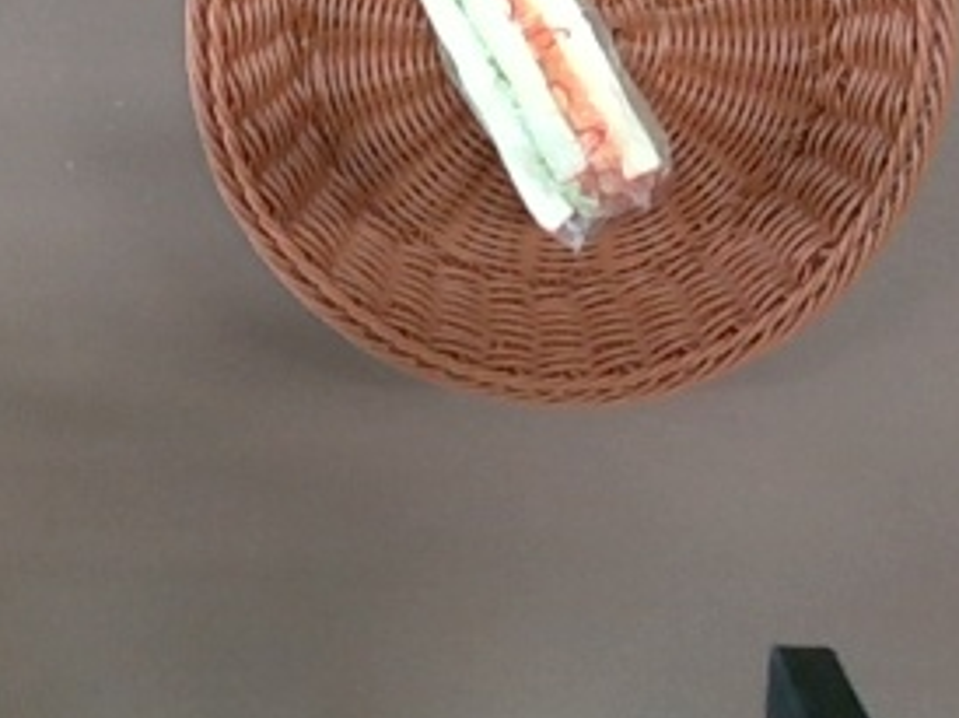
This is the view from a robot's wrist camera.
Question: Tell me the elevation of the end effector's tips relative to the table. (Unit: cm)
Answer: 43.1 centimeters

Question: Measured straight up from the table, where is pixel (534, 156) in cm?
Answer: 11.6 centimeters

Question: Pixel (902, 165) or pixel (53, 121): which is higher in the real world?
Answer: Pixel (902, 165)

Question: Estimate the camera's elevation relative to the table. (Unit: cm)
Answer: 57.3 centimeters

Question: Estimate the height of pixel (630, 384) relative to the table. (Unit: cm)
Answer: 5.4 centimeters

